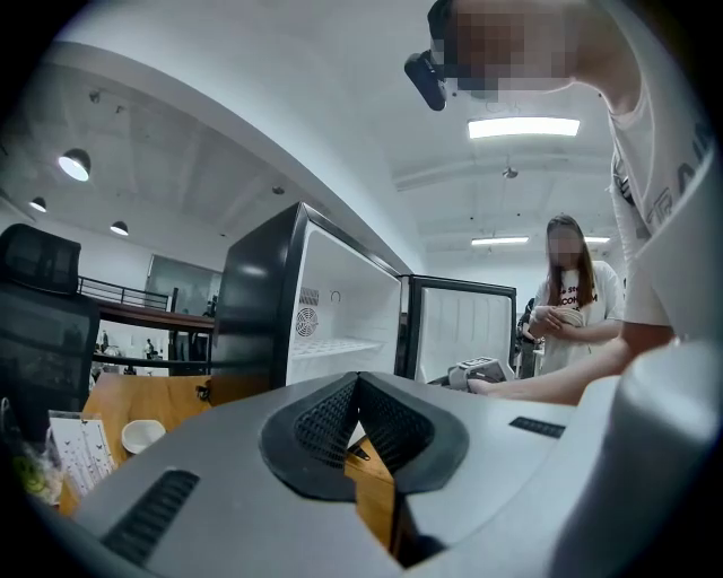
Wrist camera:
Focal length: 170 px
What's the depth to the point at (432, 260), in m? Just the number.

4.736

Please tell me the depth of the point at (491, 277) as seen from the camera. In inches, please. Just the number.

150.9

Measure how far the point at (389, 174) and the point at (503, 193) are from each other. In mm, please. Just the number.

2187

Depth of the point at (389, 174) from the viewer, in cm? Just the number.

251.5

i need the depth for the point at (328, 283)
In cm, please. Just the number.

54.3

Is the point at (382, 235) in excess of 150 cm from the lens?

Yes

